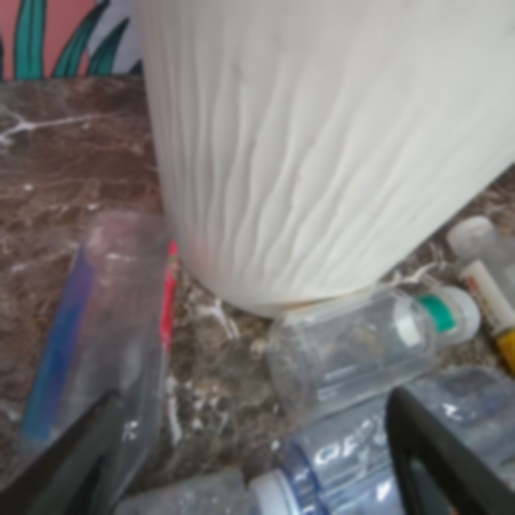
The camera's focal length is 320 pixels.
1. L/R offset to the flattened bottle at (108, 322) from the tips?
Roughly 7.8cm to the left for the flattened bottle at (108, 322).
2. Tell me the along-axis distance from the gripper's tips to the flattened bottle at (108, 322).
7.3cm in the pointing direction.
